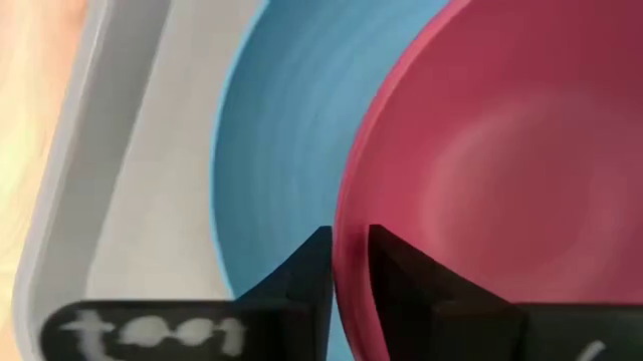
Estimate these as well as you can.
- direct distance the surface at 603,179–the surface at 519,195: 3.1 cm.
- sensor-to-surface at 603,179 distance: 12.0 cm.
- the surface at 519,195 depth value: 12.3 cm.
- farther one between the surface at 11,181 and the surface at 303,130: The surface at 11,181.
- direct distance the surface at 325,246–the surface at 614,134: 11.4 cm.
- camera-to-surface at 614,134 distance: 11.6 cm.
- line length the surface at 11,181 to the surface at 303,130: 16.6 cm.
